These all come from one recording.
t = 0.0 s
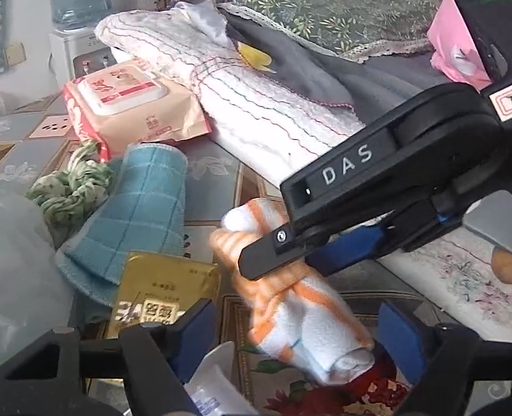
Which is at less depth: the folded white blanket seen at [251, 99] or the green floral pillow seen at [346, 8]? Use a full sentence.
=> In this photo, of the folded white blanket seen at [251, 99] and the green floral pillow seen at [346, 8], the one closer to the camera is the folded white blanket.
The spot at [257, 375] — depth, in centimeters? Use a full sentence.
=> The spot at [257, 375] appears at a camera distance of 20.5 centimeters.
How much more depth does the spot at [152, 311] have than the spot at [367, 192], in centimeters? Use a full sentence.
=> From the viewpoint, the spot at [152, 311] is farther than the spot at [367, 192] by approximately 4.5 centimeters.
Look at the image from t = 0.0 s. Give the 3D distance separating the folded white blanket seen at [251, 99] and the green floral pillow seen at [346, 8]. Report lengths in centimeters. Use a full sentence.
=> Between the folded white blanket seen at [251, 99] and the green floral pillow seen at [346, 8], the distance is 35.7 centimeters.
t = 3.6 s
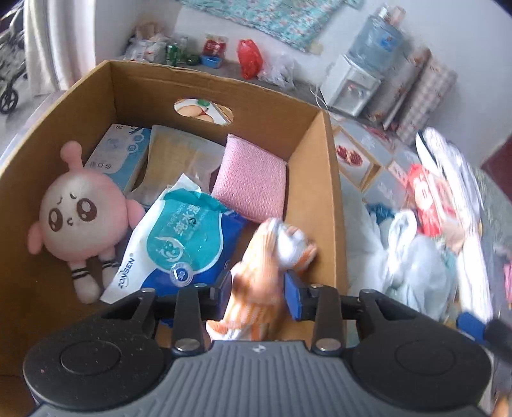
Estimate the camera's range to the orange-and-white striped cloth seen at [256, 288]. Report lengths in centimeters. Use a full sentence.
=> The orange-and-white striped cloth seen at [256, 288] is at a depth of 14.5 centimeters.
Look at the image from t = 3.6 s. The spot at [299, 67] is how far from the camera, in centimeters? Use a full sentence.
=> From the lens, the spot at [299, 67] is about 149.0 centimeters away.
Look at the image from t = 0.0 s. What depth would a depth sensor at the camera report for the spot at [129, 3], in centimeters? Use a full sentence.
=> From where the picture was taken, the spot at [129, 3] is about 156.6 centimeters away.
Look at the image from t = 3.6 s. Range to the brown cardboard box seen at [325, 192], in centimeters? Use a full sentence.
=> The brown cardboard box seen at [325, 192] sits 19.5 centimeters from the camera.
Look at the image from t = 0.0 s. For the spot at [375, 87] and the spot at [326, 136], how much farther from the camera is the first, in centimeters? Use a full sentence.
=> The depth of the spot at [375, 87] exceeds that of the spot at [326, 136] by 10.0 centimeters.
